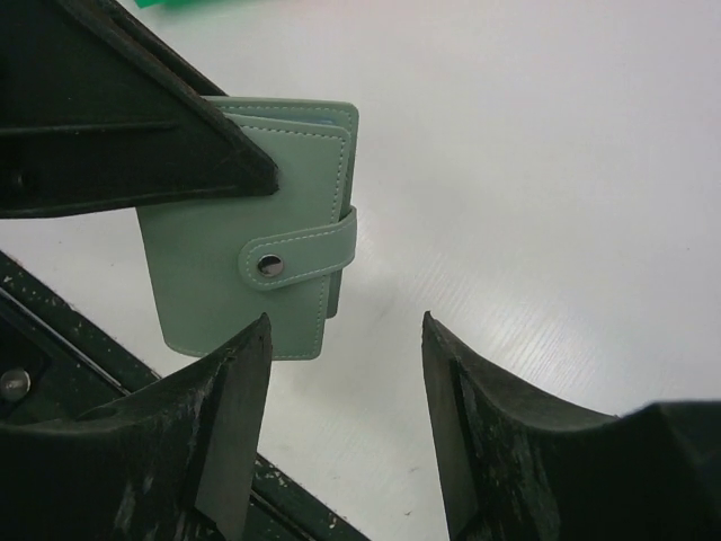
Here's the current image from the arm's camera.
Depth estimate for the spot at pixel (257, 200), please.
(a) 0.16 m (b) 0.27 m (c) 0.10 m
(a)
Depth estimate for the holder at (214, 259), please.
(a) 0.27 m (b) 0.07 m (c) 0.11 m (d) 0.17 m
(d)
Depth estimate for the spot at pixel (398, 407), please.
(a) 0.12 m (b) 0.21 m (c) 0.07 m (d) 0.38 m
(d)
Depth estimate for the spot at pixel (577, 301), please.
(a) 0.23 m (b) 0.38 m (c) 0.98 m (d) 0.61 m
(b)
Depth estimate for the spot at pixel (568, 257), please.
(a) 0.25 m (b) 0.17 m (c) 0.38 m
(c)
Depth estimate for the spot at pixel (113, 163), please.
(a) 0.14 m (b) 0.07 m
(a)
